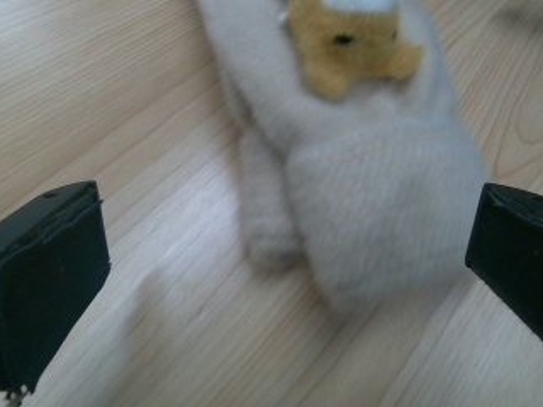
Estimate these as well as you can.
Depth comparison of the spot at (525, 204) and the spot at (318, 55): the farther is the spot at (318, 55).
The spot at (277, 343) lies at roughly 5 in from the camera.
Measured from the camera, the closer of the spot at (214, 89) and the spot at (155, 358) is the spot at (155, 358).
